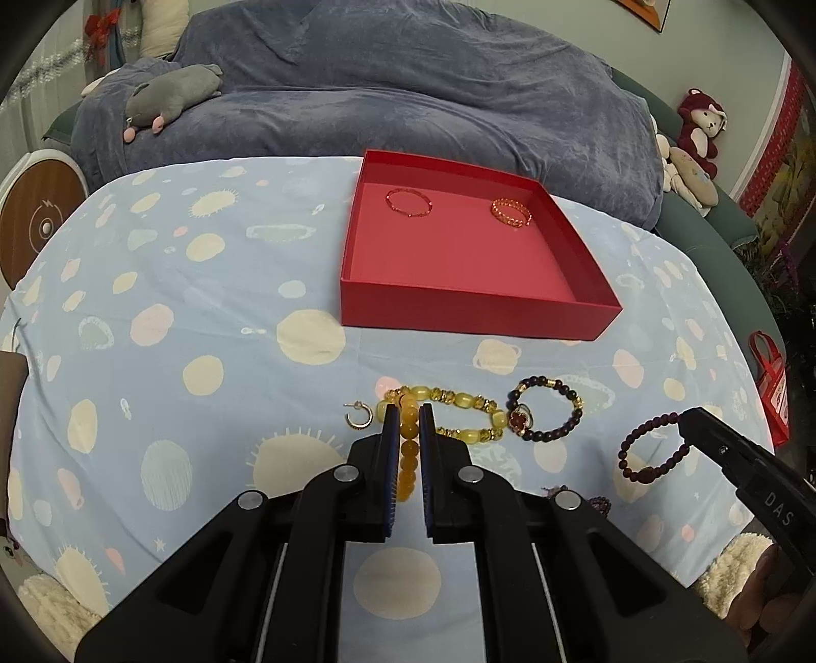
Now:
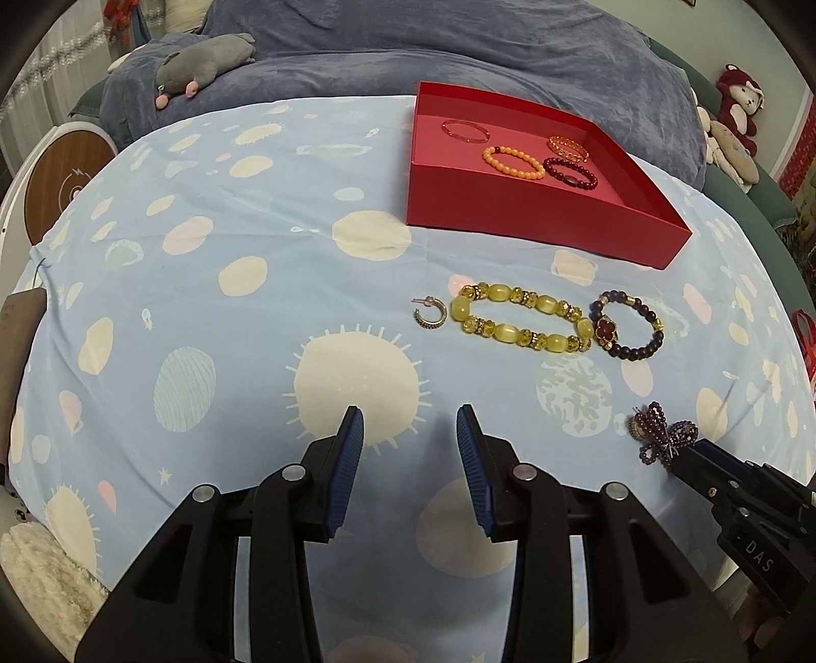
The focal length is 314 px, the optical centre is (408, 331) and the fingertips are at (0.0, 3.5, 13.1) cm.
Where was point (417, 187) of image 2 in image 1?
[348, 298]
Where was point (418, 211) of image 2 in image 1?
[351, 316]
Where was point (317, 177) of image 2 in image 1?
[265, 265]
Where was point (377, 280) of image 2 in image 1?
[315, 385]
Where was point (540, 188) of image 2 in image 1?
[464, 294]
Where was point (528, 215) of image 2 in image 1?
[453, 315]
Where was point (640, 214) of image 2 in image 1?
[566, 303]
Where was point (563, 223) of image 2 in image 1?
[489, 316]
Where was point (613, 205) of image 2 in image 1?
[537, 300]
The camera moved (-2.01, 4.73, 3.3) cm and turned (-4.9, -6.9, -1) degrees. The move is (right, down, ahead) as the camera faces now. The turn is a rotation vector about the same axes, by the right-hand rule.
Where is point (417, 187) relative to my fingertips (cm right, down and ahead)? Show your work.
Match in image 1: (348, 298)
Lens distortion: too large to triangulate
Depth by eye ≈ 17.9 cm
Right of the camera ≈ 0.6 cm
Down from the camera ≈ -8.8 cm
From the fingertips = (right, down, depth) − fingertips = (0.6, -8.8, 17.9) − (0.0, 3.5, 13.1) = (0.6, -12.3, 4.8) cm
Would the fingertips close on that exact spot? no
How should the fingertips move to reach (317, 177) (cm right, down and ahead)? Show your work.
Match in image 1: (265, 265)
Lens distortion: too large to triangulate
Depth by eye ≈ 23.6 cm
Right of the camera ≈ -7.8 cm
Down from the camera ≈ -13.1 cm
From the fingertips = (right, down, depth) − fingertips = (-7.8, -13.1, 23.6) − (0.0, 3.5, 13.1) = (-7.8, -16.6, 10.5) cm
Would the fingertips close on that exact spot? no
